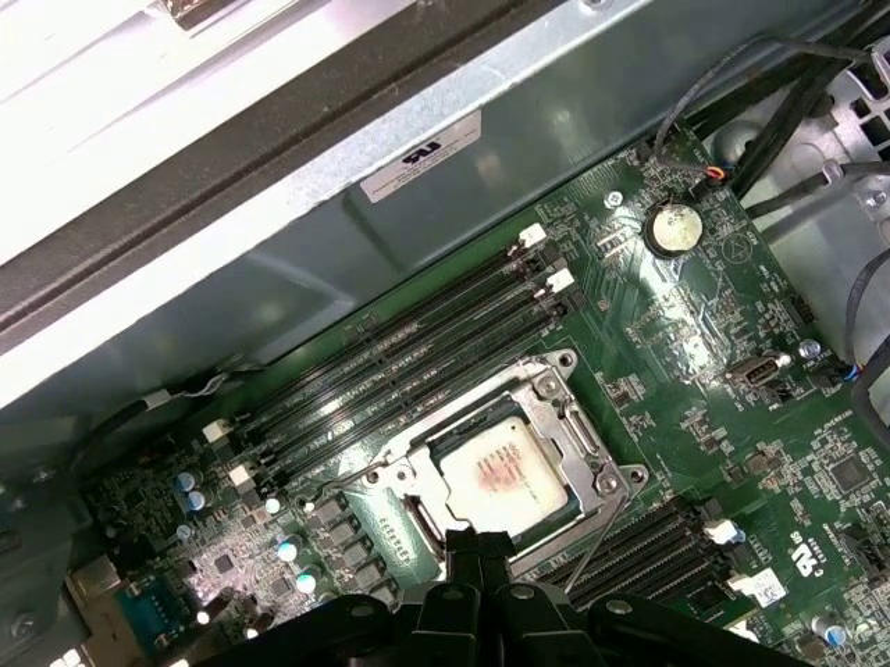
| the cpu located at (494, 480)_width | 4.4 centimetres |
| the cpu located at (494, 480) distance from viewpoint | 22.1 centimetres |
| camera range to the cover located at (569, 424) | 22.1 centimetres |
